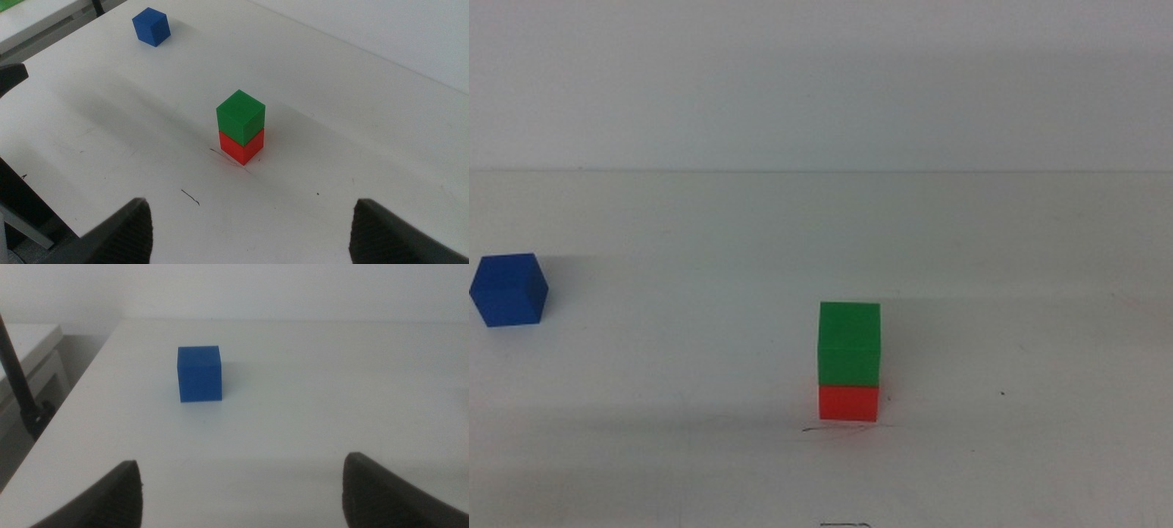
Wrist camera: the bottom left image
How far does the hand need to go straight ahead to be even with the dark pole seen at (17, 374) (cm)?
31 cm
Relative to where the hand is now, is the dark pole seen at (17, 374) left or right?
Left
